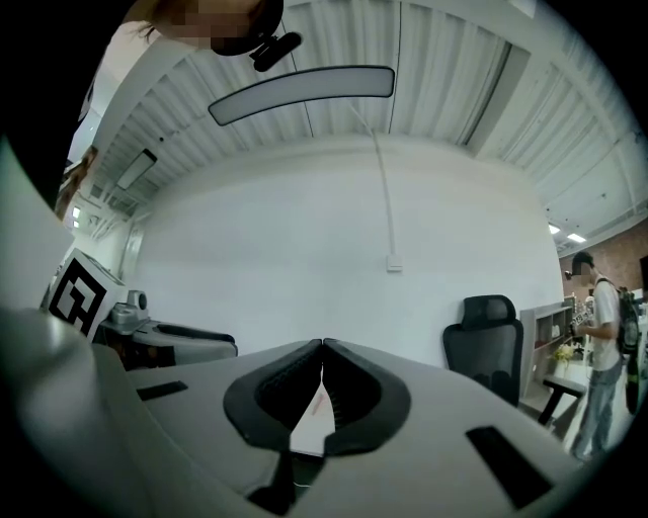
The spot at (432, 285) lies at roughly 73 cm from the camera.
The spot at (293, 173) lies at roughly 106 cm from the camera.
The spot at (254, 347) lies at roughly 75 cm from the camera.
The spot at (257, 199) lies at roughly 103 cm from the camera.
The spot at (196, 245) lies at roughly 101 cm from the camera.
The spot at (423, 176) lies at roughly 92 cm from the camera.
